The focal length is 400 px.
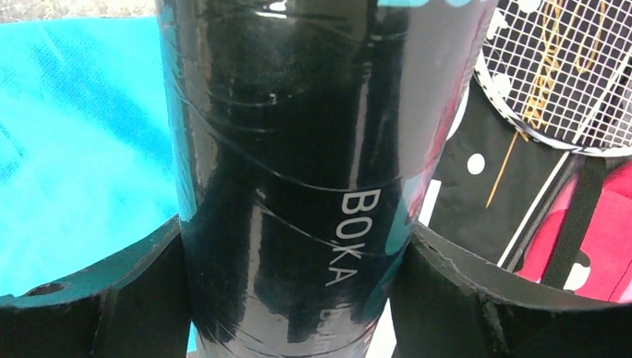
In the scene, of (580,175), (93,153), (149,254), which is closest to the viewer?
(149,254)

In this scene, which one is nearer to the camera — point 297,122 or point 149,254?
point 297,122

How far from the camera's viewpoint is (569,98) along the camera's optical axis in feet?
1.06

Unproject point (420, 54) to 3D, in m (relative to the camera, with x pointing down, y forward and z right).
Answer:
(-0.020, 0.064, 0.017)

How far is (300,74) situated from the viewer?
6.1 cm

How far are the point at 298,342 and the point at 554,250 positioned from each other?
1.035 feet

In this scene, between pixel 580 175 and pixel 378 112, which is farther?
pixel 580 175

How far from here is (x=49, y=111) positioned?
0.22 meters

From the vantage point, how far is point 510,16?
298 mm

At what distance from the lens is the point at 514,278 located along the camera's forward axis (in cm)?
8.4

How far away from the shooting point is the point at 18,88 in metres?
0.21

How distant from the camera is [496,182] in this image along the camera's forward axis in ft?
1.07

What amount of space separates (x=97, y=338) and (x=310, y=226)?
42mm

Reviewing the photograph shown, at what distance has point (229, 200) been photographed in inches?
3.10

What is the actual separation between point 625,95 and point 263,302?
36.9cm

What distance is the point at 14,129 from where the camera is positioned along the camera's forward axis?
218mm

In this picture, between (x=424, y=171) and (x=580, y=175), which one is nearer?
(x=424, y=171)

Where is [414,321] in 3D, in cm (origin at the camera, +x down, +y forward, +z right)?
(3.7, 10.7, 2.6)

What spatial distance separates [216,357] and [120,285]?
0.06m

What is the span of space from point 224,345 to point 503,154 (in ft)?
0.92

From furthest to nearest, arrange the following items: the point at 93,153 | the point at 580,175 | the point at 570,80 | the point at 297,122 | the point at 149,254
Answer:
the point at 580,175 > the point at 570,80 > the point at 93,153 > the point at 149,254 > the point at 297,122

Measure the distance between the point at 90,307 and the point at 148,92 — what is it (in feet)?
0.68

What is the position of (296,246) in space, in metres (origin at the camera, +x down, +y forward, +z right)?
(0.014, 0.082, -0.004)
